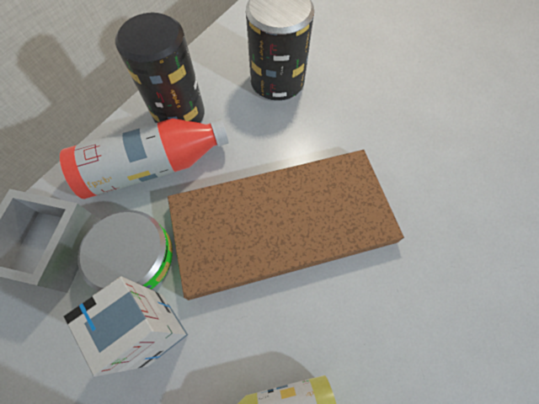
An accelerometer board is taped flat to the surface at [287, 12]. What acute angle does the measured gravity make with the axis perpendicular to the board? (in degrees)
0
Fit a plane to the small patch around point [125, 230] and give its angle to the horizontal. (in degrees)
0
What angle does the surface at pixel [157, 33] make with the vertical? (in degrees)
90
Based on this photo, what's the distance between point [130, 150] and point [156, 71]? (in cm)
8.3
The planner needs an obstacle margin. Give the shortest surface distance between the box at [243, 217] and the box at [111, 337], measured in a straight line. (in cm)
1.7
